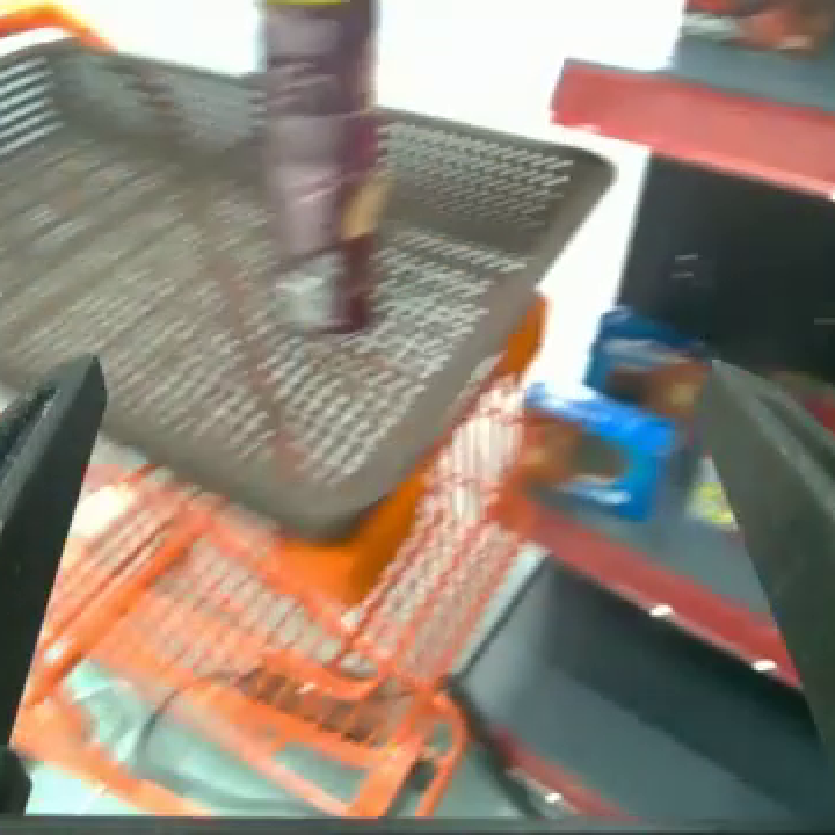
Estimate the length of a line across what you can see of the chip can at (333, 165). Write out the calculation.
Real size ≈ 5.7 cm
Opposite edges: (266, 169), (377, 163)
Size in the image = √((377 - 266)² + (169 - 163)²) = 111 px
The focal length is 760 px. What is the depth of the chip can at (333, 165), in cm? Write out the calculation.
Depth = focal length · real size / size in the image = 760 · 5.7 / 111 = 39.0 cm
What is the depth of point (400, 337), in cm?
48.4
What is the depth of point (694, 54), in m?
0.48
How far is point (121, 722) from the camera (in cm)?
108.6
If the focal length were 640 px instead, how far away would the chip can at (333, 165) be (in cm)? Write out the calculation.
Depth = focal length · real size / size in the image = 640 · 5.7 / 111 = 32.9 cm
